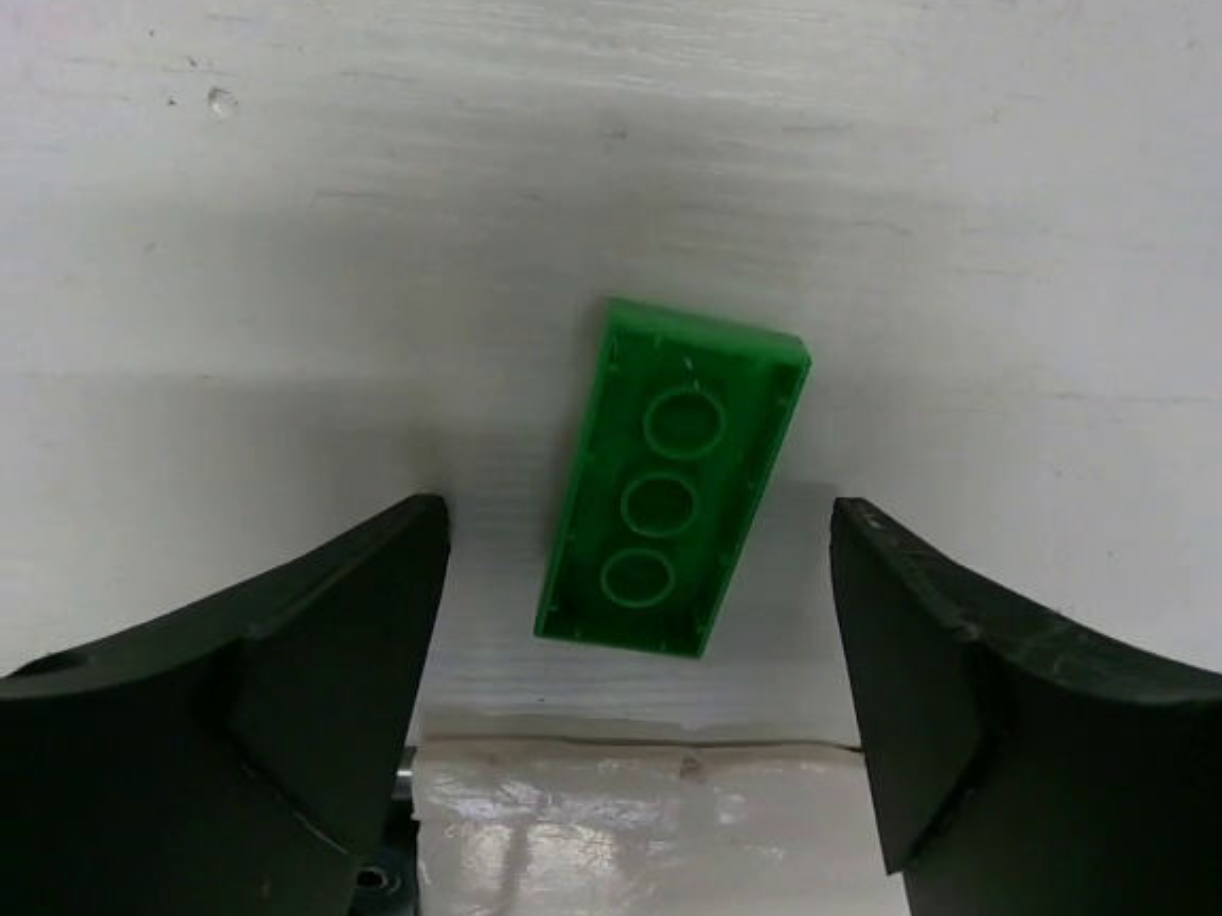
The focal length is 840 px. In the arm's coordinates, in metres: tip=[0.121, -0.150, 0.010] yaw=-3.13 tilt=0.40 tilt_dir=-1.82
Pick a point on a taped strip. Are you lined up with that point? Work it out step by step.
Taped strip: at (662, 819)
Where the gripper would land: (634, 513)
Gap right in the picture ~ 0.005 m
Gap up in the picture ~ -0.088 m
Picture right, in the arm's axes = (cos(yaw), sin(yaw)) = (cos(-3.13), sin(-3.13)) = (-1.000, -0.012)
Picture up, in the arm's axes = (-sin(yaw), cos(yaw)) = (0.012, -1.000)
Move = gap right * picture right + gap up * picture up = 0.005 * (-1.000, -0.012) + (-0.088) * (0.012, -1.000) = (-0.006, 0.088) m
Goal = tip + move = (0.121, -0.150) + (-0.006, 0.088) = (0.115, -0.062) m
Distance to move = sqrt((-0.006)**2 + 0.088**2) = 0.088 m
Lined up (within 0.02 m)? 0.088 >= 0.02, so no
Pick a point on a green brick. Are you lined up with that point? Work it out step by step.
Green brick: at (676, 479)
Where the gripper would land: (634, 513)
Gap right in the picture ~ 0.006 m
Gap up in the picture ~ 0.012 m
Picture right, in the arm's axes = (cos(yaw), sin(yaw)) = (cos(-3.13), sin(-3.13)) = (-1.000, -0.012)
Picture up, in the arm's axes = (-sin(yaw), cos(yaw)) = (0.012, -1.000)
Move = gap right * picture right + gap up * picture up = 0.006 * (-1.000, -0.012) + 0.012 * (0.012, -1.000) = (-0.006, -0.012) m
Goal = tip + move = (0.121, -0.150) + (-0.006, -0.012) = (0.115, -0.162) m
Distance to move = sqrt((-0.006)**2 + (-0.012)**2) = 0.013 m
Lined up (within 0.02 m)? 0.013 < 0.02, so yes
